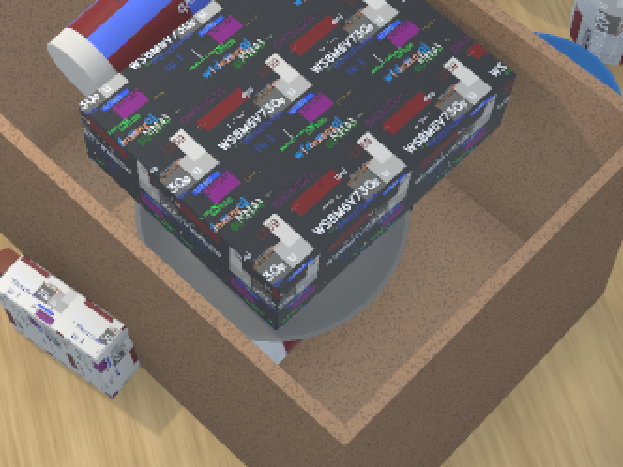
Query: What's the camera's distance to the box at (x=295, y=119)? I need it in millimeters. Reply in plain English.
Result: It's 790 millimetres away.
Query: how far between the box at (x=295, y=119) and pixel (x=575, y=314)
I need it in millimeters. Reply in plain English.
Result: Around 269 millimetres.
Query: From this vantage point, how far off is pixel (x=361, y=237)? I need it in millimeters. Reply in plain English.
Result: Roughly 795 millimetres from the viewpoint.
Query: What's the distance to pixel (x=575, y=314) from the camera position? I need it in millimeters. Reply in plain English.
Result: About 940 millimetres.
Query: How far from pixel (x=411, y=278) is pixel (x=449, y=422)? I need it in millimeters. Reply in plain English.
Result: About 153 millimetres apart.
